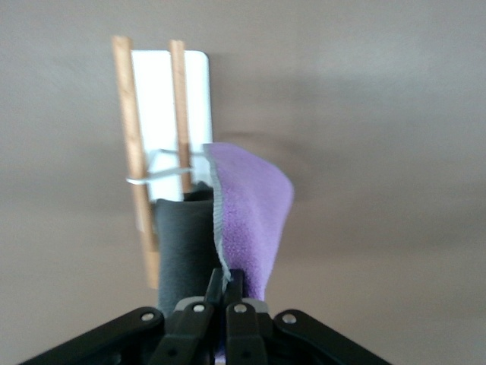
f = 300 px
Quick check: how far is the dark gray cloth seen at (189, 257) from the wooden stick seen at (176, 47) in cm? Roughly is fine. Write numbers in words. eighteen centimetres
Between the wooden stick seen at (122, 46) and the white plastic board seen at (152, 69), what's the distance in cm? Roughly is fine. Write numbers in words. thirteen centimetres
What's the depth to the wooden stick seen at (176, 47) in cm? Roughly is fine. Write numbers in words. twenty-six centimetres
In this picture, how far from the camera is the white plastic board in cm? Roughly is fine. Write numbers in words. thirty-six centimetres
